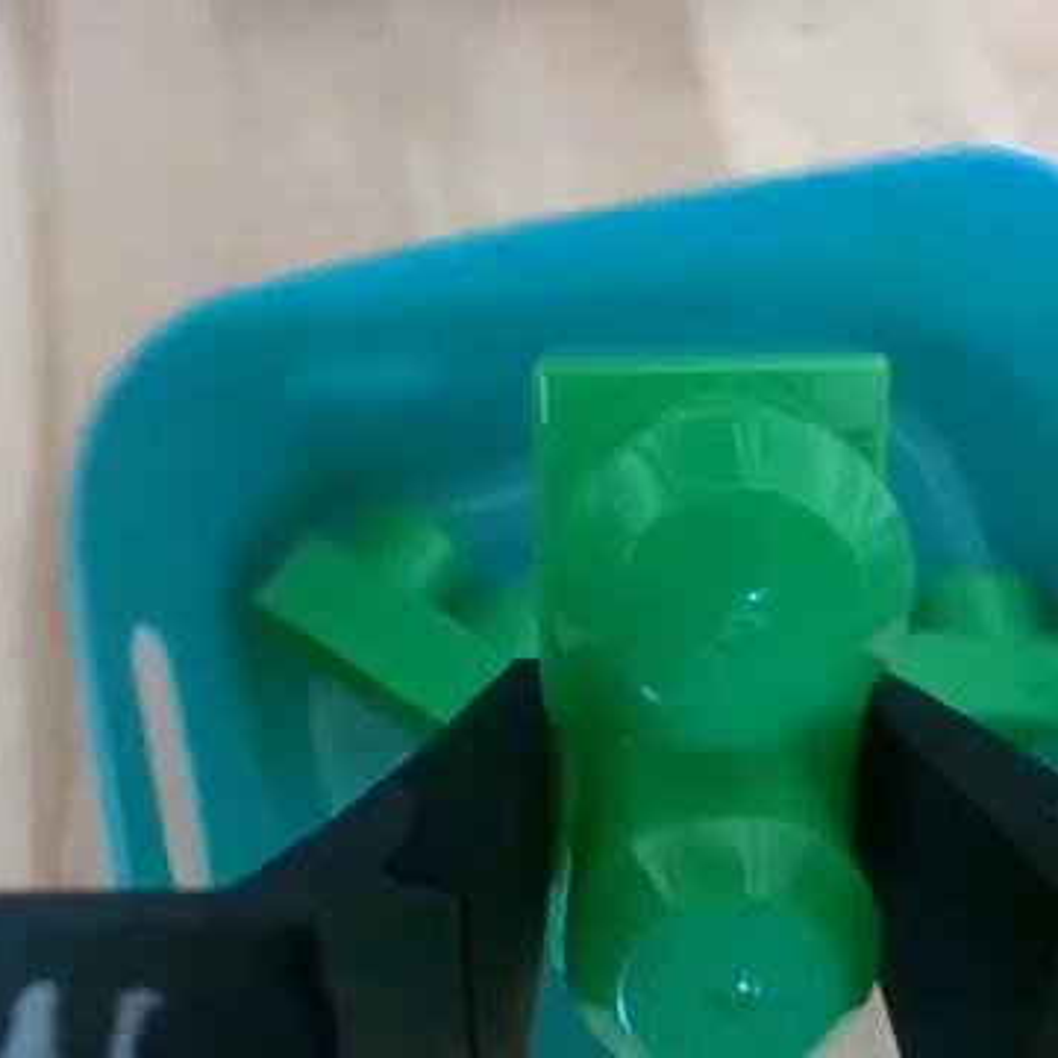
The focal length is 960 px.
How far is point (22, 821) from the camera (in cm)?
20.6
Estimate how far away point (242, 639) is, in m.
0.206
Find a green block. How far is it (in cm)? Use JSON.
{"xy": [360, 592], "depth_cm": 19.6}
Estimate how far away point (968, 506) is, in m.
0.245
